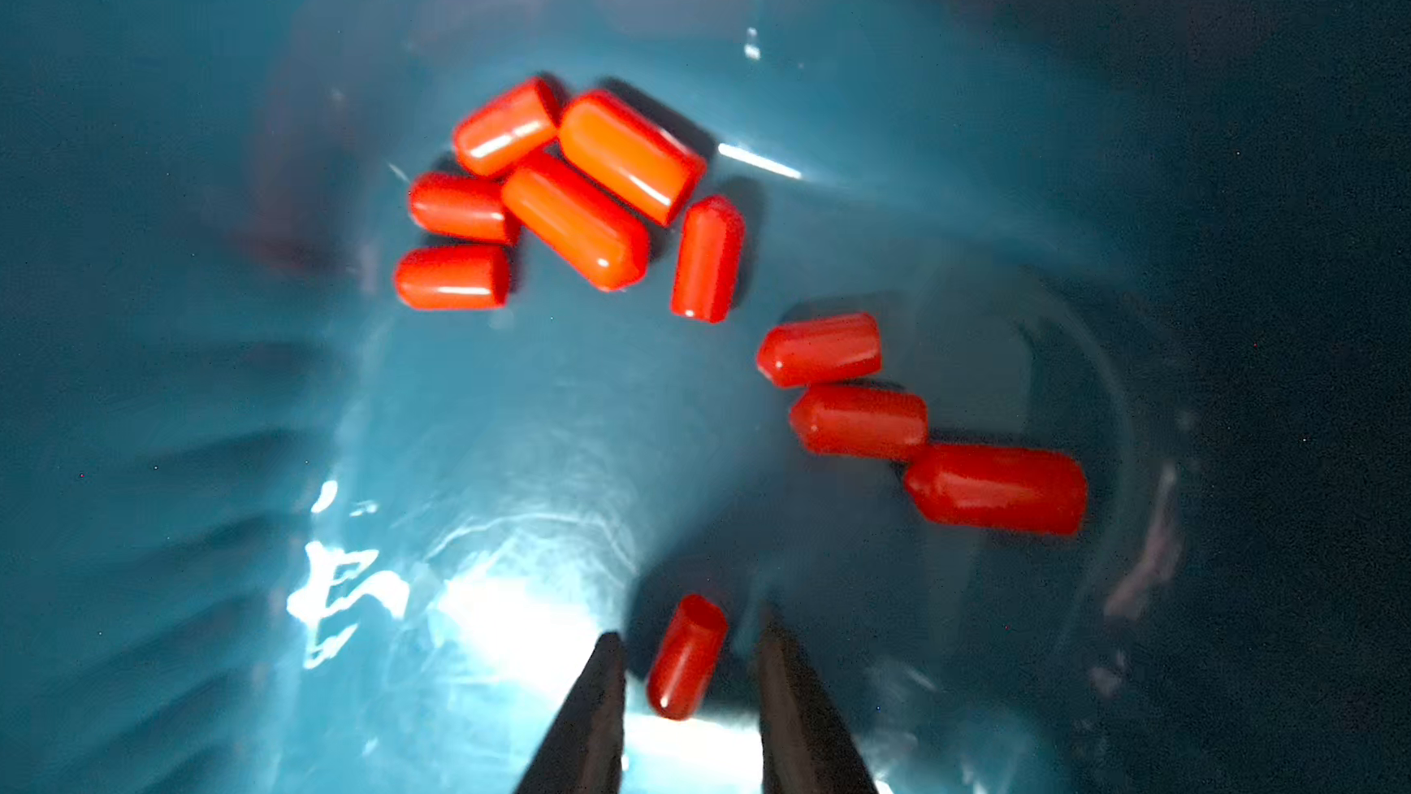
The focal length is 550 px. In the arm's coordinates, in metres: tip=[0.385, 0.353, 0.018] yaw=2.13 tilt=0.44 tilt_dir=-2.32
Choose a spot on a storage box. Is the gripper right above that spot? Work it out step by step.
Storage box: pixel (181, 382)
Spot straight below the gripper: (696, 664)
Error right in the picture ≈ -0.071 m
Error up in the picture ≈ 0.047 m
Picture right, in the arm's axes = (cos(yaw), sin(yaw)) = (cos(2.13), sin(2.13)) = (-0.531, 0.848)
Picture up, in the arm's axes = (-sin(yaw), cos(yaw)) = (-0.848, -0.531)
Move = error right × picture right + error up × picture up = -0.071 × (-0.531, 0.848) + 0.047 × (-0.848, -0.531) = (-0.002, -0.085) m
Goal = tip + move = (0.385, 0.353) + (-0.002, -0.085) = (0.383, 0.268) m
Length of the move = √((-0.002)² + (-0.085)²) = 0.085 m
Lined up (within 0.02 m)? 0.085 ≥ 0.02, so no
